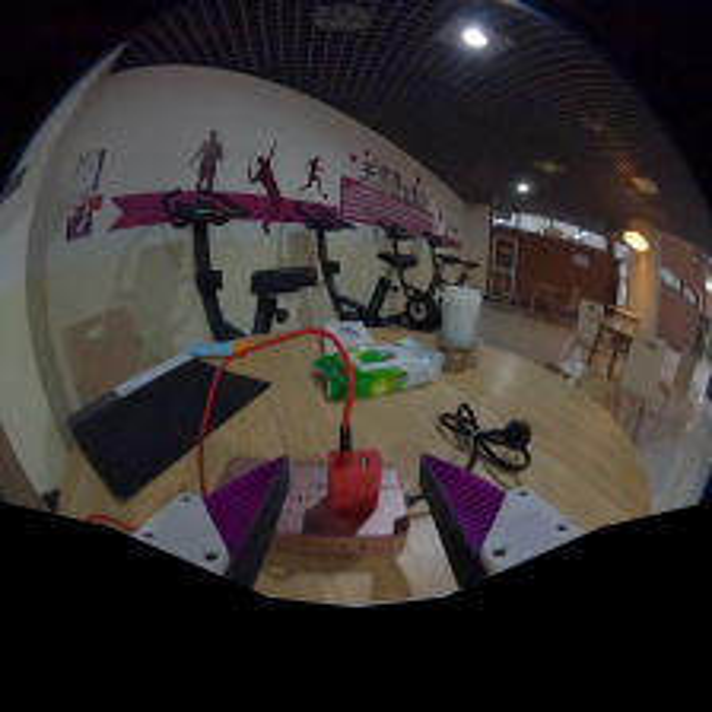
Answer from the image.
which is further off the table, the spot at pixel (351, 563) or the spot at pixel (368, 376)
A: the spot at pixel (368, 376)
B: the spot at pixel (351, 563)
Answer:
A: the spot at pixel (368, 376)
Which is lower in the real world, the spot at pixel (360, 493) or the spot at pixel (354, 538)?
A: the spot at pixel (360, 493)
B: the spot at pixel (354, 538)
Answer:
B: the spot at pixel (354, 538)
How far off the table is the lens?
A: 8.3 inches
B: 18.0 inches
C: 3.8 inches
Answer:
A: 8.3 inches
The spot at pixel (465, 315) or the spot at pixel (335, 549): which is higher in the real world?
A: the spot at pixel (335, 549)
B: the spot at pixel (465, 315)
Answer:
B: the spot at pixel (465, 315)
